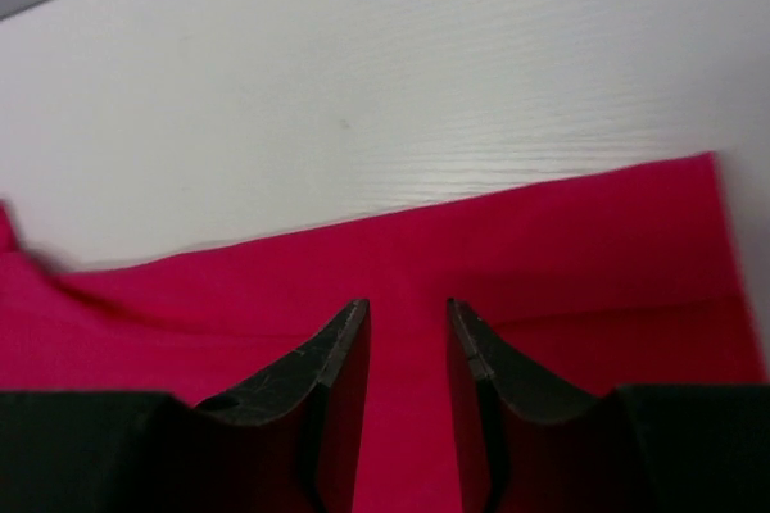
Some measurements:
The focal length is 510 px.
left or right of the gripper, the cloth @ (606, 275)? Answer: Pretty sure it's right.
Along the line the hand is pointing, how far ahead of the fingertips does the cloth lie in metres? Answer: 0.008 metres forward.
